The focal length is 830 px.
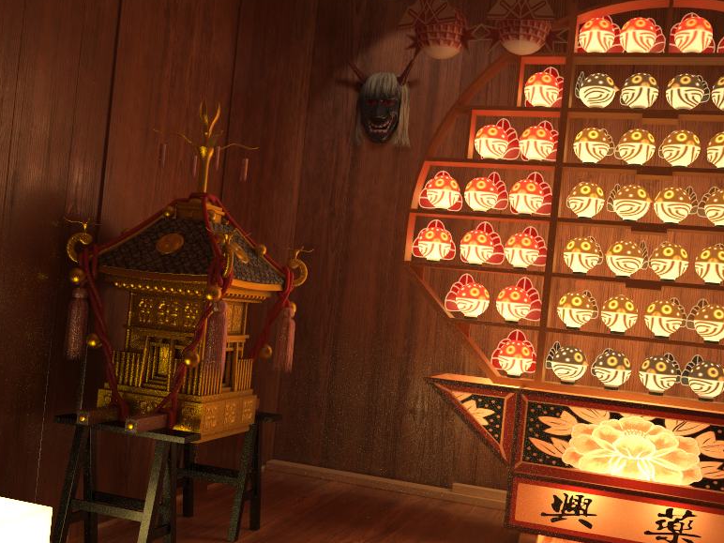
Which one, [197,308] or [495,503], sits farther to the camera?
[495,503]

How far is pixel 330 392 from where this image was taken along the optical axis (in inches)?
166

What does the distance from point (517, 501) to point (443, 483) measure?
89cm

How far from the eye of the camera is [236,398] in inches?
109

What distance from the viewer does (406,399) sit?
4090mm

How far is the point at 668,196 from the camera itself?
10.4 feet

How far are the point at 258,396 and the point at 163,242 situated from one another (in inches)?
62.4

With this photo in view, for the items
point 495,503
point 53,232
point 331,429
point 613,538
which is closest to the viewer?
point 53,232

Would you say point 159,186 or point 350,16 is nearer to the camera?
point 159,186

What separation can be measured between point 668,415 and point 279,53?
240 centimetres

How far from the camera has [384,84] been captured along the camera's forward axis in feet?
13.6

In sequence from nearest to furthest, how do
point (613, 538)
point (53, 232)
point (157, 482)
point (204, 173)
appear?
point (157, 482) < point (53, 232) < point (204, 173) < point (613, 538)

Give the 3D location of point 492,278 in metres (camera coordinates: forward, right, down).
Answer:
(4.00, 0.63, 0.03)

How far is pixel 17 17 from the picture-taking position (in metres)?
2.40

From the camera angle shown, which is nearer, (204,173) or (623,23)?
(204,173)

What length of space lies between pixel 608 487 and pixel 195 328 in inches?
64.6

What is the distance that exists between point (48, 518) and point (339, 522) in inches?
59.8

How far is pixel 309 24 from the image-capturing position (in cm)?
432

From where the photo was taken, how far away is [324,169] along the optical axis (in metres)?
4.32

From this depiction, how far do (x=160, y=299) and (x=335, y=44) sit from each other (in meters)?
2.15

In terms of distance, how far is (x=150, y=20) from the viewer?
3008mm

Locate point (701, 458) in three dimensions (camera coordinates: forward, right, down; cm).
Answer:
(295, 123, 67)

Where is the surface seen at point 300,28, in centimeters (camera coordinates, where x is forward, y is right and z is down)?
(421, -31, -122)
